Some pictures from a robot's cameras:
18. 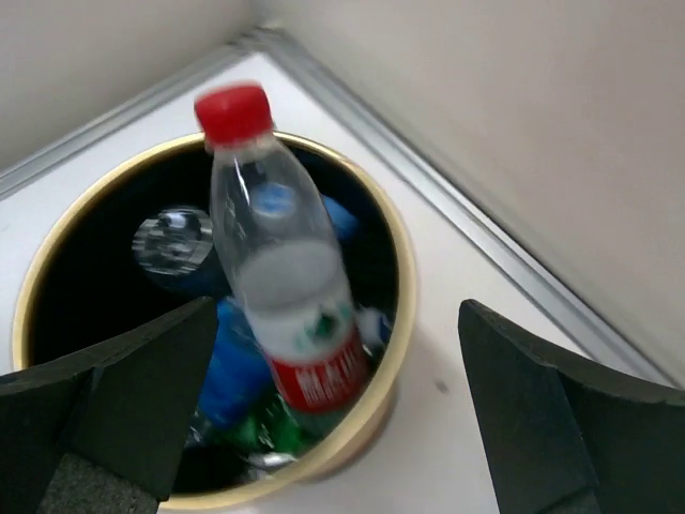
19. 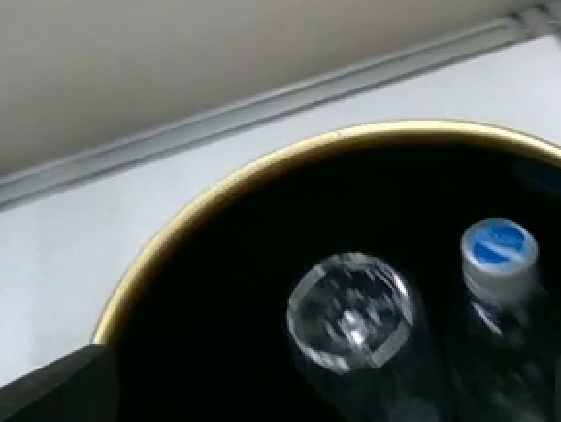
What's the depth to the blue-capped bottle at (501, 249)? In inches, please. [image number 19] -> 12.2 inches
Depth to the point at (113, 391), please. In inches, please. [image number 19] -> 5.9 inches
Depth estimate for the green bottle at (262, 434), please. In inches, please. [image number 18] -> 11.9 inches
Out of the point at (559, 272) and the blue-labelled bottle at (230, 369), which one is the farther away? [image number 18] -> the point at (559, 272)
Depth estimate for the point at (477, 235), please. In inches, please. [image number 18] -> 20.9 inches
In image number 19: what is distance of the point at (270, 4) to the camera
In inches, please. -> 30.5 inches
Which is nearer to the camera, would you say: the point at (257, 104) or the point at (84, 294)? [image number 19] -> the point at (84, 294)
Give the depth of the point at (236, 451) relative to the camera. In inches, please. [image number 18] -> 12.2 inches
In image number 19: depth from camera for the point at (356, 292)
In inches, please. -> 12.7 inches
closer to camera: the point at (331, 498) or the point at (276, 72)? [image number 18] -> the point at (331, 498)
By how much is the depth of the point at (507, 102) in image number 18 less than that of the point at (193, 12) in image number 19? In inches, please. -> 14.4 inches
